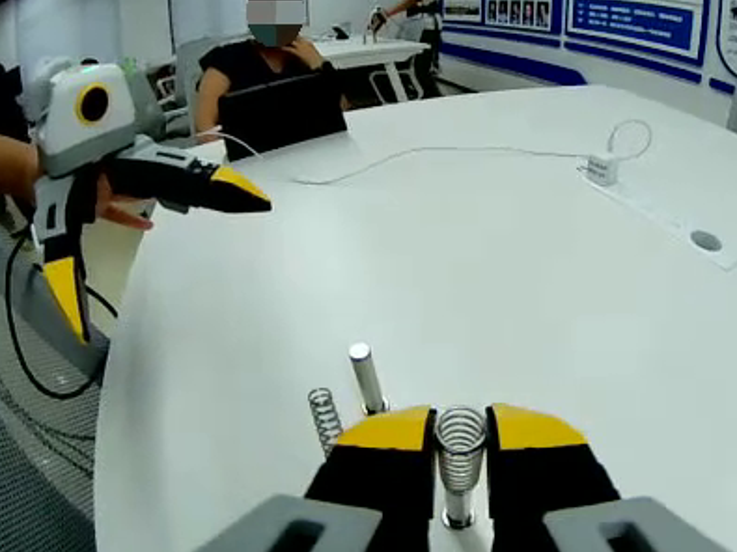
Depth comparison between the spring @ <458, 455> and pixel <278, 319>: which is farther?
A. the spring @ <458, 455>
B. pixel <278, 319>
B
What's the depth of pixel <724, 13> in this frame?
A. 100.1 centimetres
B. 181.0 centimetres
A
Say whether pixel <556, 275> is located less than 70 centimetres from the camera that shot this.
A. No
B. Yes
B
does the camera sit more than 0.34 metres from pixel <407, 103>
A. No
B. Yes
B
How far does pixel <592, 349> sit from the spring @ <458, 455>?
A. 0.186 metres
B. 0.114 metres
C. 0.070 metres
A
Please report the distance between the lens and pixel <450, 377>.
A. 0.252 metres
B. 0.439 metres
A
